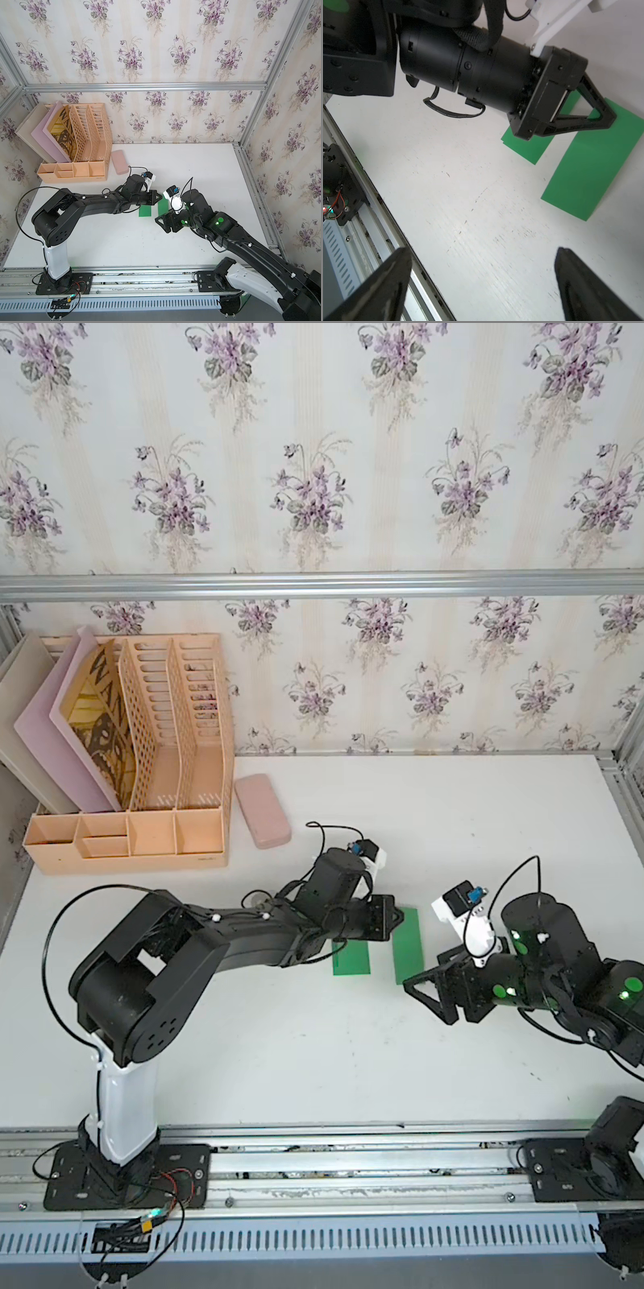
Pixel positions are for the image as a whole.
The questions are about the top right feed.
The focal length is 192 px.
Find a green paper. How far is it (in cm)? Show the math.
Location: (594, 163)
Opposite edges: (569, 145), (617, 174)
Apparent size = sqrt((617 - 569)^2 + (174 - 145)^2) = 56 px
True size: about 6.0 cm
Distance = focal length * true size / apparent size = 192 * 6.0 / 56 = 20.6 cm
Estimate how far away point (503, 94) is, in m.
0.161
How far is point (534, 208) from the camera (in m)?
0.249
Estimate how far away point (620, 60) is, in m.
0.266
